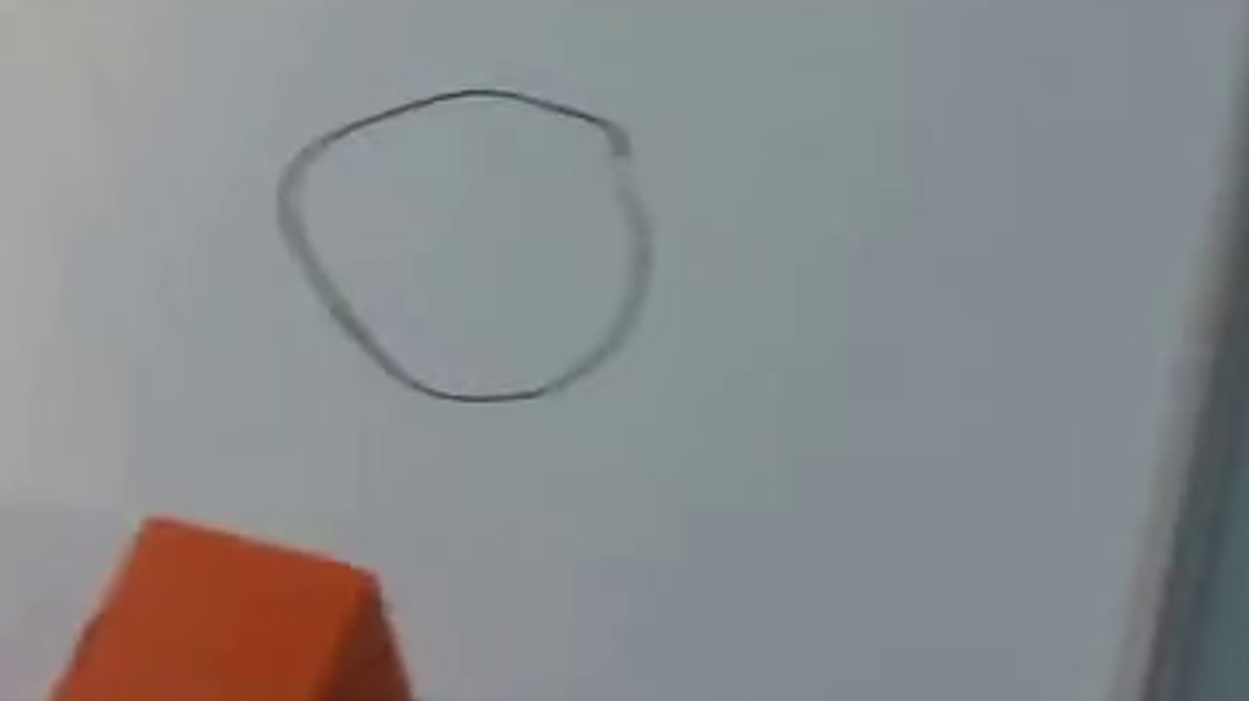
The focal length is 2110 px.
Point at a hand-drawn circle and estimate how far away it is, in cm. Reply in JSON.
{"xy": [345, 310], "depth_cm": 52.1}
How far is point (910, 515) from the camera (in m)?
0.464
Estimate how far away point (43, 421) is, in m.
0.511
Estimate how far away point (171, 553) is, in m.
0.416
